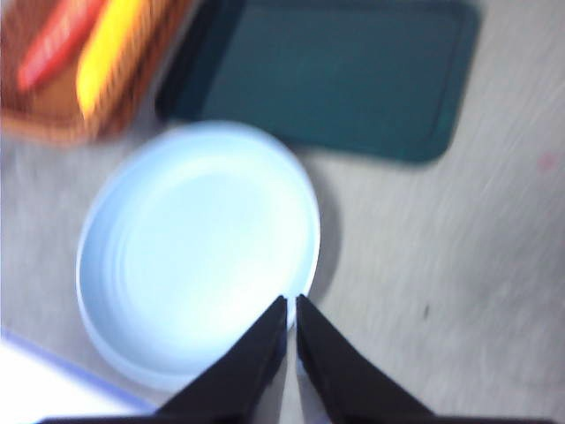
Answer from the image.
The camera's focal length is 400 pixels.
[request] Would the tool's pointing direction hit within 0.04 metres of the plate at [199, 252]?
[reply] No.
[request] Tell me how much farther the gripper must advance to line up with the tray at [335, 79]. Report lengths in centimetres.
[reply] ~24 centimetres.
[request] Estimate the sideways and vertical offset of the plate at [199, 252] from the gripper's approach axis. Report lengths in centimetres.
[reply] Left by 7 centimetres; down by 7 centimetres.
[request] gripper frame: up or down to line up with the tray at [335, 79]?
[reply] Up.
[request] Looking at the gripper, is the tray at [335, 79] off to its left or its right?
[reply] Right.
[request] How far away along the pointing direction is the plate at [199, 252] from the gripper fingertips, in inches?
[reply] ~7 inches.
